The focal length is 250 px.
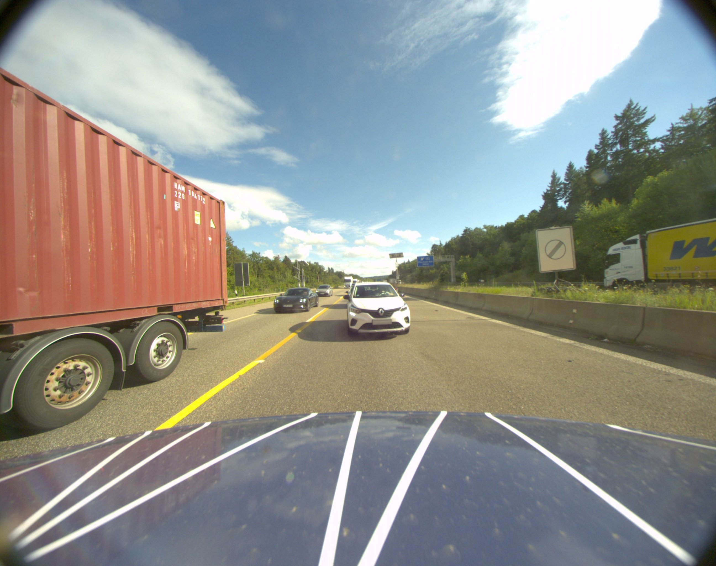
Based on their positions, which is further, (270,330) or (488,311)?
(488,311)

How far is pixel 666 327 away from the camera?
5.12m

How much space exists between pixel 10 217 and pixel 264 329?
760 centimetres

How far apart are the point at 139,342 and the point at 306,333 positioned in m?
5.18

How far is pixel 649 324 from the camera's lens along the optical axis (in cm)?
543

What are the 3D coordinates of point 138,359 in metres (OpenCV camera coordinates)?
(-3.37, 1.13, 3.84)

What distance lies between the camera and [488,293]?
1296 centimetres

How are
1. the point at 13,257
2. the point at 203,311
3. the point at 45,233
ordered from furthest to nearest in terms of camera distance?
the point at 203,311 > the point at 45,233 > the point at 13,257

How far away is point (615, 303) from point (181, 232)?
1011 centimetres

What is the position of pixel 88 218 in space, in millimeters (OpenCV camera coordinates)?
(-3412, -842, 3166)

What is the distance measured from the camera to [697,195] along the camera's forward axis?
19.1 m

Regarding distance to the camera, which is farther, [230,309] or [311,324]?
[230,309]

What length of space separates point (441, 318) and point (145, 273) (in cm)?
1012

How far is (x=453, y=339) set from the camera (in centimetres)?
713

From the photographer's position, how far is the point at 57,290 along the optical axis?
2.81m

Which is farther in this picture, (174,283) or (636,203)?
(636,203)

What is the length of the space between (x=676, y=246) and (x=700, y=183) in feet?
39.5

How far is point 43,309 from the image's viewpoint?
2700mm

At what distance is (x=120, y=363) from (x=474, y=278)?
66248mm

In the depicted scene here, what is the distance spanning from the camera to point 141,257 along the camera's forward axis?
3.86m

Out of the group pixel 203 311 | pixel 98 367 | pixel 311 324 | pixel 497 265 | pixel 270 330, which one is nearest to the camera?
pixel 98 367

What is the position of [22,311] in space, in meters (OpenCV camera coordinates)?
(-3.41, 0.25, 2.54)

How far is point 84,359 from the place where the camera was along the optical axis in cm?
309
